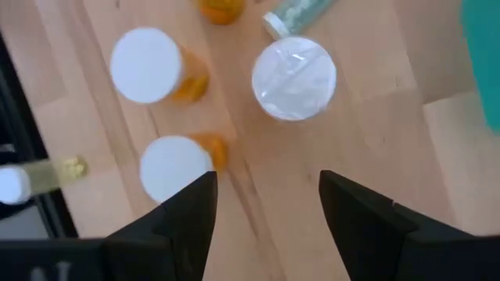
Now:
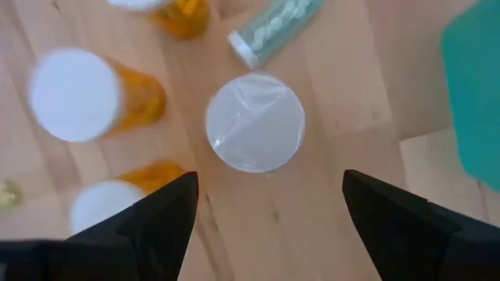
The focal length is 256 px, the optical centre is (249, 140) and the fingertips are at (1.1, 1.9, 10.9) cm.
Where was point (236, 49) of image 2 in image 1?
[271, 26]
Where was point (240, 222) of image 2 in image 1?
[277, 187]
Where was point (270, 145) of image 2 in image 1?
[308, 94]
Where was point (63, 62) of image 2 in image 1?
[137, 37]
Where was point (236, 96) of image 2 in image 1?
[278, 54]
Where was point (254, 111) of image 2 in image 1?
[294, 67]
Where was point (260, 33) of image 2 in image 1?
[292, 12]
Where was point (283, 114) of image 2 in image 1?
[319, 67]
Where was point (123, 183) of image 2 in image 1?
[184, 136]
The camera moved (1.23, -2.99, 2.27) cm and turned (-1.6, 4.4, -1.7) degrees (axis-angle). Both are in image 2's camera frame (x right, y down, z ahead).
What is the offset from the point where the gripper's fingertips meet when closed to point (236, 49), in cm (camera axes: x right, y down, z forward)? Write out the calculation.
Match in image 1: (271, 26)
Lens distortion: small
Corrected for the turn = (271, 26) rotated by (1.6, -4.4, 1.7) degrees = (255, 18)
Parallax in y = 18 − 49 = -31 px
Pixels from centre = 18 − 140 = -122 px
Depth = (focal length × move down − pixels from centre × move ahead) / parallax = (256 × (-2.99) − (-122) × 2.27) / (-31) = (-765.44 − (-276.94)) / (-31) = -488.5 / (-31) = 15.8 cm
Right of the camera = (x − centre x) × depth / focal length = (236 − 249) × 15.8 / 256 = -0.8 cm
Down from the camera = (y − centre y) × depth / focal length = (49 − 140) × 15.8 / 256 = -5.6 cm
Offset = (right, down, depth) − fingertips = (-0.8, -5.6, 15.8) − (1.1, 1.9, 10.9) = (-1.9, -7.5, 4.9) cm
Between the fingers? no
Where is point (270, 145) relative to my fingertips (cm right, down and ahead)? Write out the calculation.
Match in image 1: (308, 94)
Lens distortion: small
Corrected for the turn = (308, 94) rotated by (1.6, -4.4, 1.7) degrees = (289, 89)
Parallax in y = 89 − 145 = -56 px
Pixels from centre = 89 − 140 = -51 px
Depth = (focal length × move down − pixels from centre × move ahead) / parallax = (256 × (-2.99) − (-51) × 2.27) / (-56) = (-765.44 − (-115.77)) / (-56) = -649.67 / (-56) = 11.6 cm
Right of the camera = (x − centre x) × depth / focal length = (270 − 249) × 11.6 / 256 = 1.0 cm
Down from the camera = (y − centre y) × depth / focal length = (145 − 140) × 11.6 / 256 = 0.2 cm
Offset = (right, down, depth) − fingertips = (1.0, 0.2, 11.6) − (1.1, 1.9, 10.9) = (-0.1, -1.7, 0.7) cm
Between the fingers? maybe
